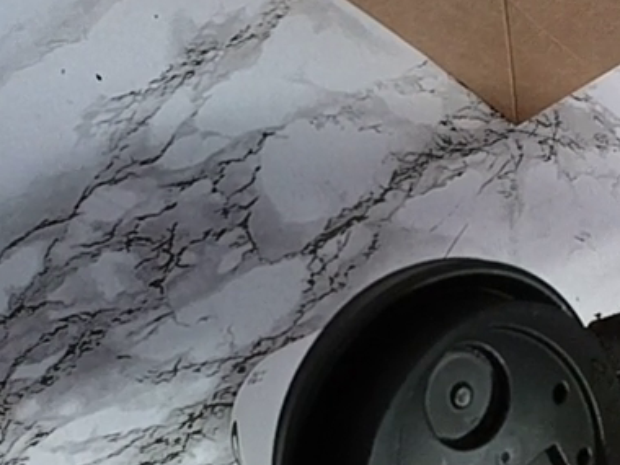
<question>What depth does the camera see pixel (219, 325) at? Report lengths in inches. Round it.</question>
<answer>8 inches</answer>
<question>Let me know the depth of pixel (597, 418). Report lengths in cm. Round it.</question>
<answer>10 centimetres</answer>
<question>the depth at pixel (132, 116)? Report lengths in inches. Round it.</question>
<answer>8 inches</answer>
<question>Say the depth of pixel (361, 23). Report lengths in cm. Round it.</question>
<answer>26 centimetres</answer>
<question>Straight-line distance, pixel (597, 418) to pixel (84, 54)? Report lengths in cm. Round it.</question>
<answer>22 centimetres</answer>
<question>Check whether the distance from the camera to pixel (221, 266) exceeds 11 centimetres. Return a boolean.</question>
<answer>true</answer>
